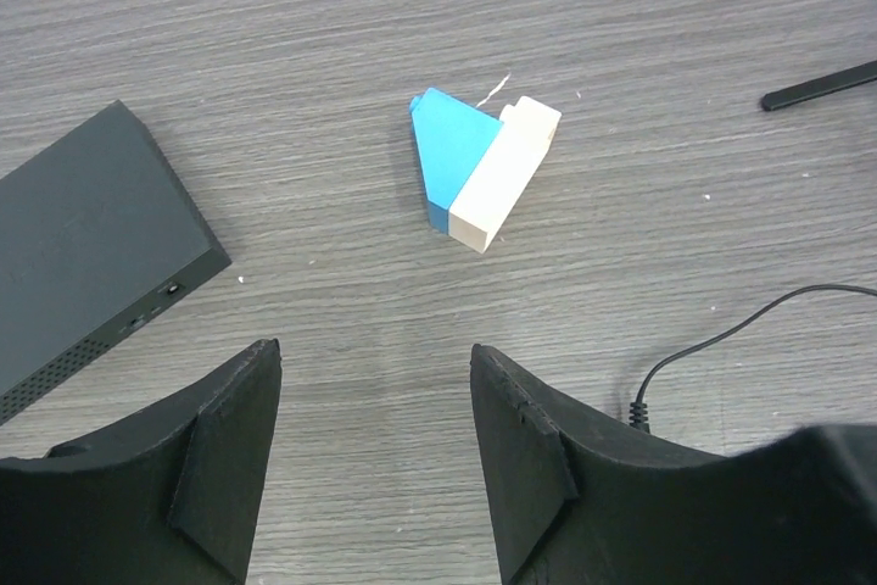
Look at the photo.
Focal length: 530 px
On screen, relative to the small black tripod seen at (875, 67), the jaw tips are lower.
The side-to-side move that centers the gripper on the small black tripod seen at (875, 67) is 0.22 meters to the right.
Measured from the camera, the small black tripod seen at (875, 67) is 0.23 meters away.
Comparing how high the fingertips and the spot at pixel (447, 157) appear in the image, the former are lower.
